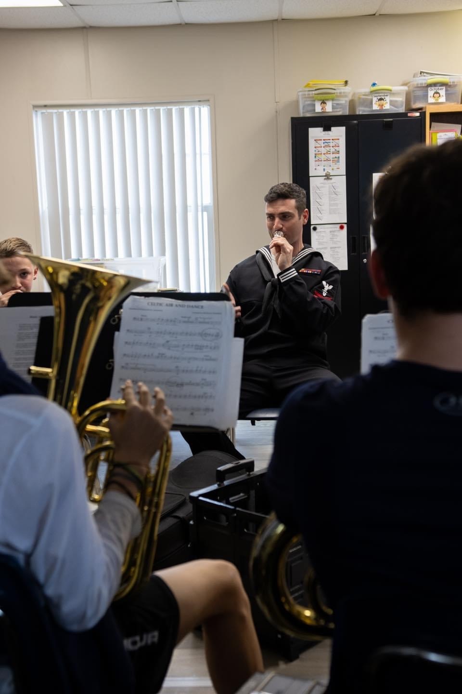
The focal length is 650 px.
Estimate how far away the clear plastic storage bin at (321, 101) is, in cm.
450.8
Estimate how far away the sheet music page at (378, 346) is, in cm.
136.8
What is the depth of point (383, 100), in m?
4.508
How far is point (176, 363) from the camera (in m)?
1.440
